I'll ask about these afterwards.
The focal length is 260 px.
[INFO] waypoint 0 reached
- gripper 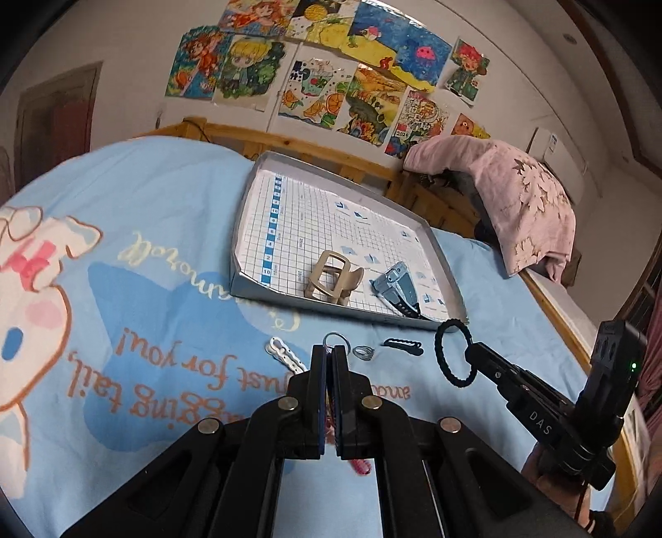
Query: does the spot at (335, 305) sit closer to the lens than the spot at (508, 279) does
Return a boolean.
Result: True
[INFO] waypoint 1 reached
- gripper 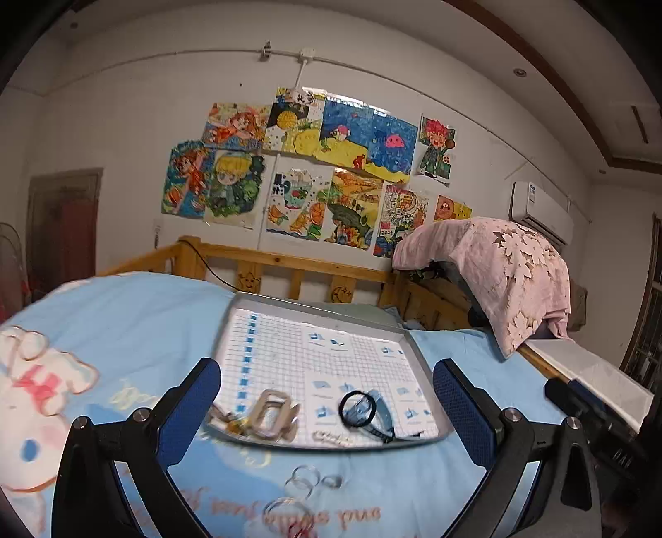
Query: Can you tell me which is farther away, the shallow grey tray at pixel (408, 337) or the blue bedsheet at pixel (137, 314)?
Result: The shallow grey tray
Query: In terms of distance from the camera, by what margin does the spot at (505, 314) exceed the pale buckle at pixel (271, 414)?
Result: Roughly 25.2 centimetres
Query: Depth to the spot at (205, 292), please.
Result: Roughly 43.5 centimetres
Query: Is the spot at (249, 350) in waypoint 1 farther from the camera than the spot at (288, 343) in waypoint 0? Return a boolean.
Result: True
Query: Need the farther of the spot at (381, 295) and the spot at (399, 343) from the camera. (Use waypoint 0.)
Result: The spot at (381, 295)
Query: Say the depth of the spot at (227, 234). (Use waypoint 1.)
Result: Roughly 113.7 centimetres
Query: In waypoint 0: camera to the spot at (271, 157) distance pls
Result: Roughly 36.1 centimetres
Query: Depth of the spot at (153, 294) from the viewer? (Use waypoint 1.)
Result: Roughly 36.9 centimetres
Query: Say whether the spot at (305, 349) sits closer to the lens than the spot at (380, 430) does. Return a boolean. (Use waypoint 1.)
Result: False
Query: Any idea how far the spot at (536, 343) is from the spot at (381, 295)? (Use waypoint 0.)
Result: Roughly 35.0 centimetres
